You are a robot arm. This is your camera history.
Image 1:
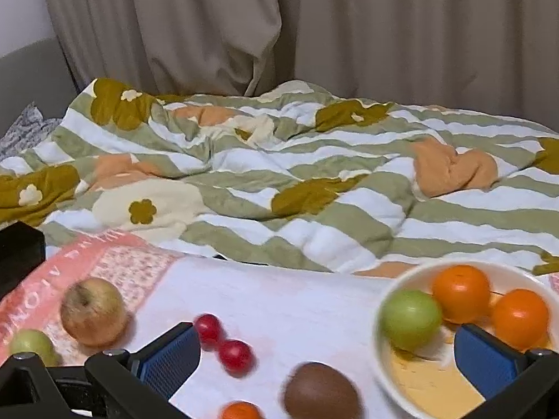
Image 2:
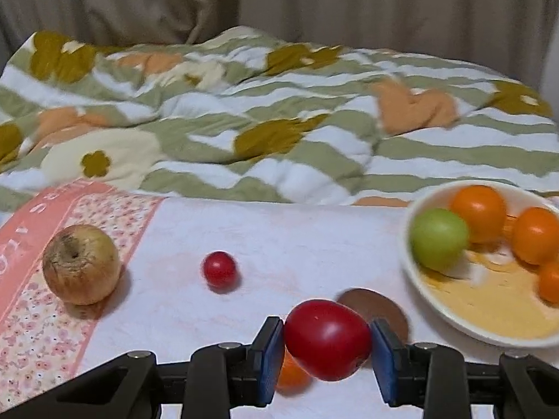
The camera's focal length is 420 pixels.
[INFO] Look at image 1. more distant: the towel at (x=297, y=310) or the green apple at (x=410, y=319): the towel
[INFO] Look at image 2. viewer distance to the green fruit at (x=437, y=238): 33.6 centimetres
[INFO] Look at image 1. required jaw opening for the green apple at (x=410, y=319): 5.5 centimetres
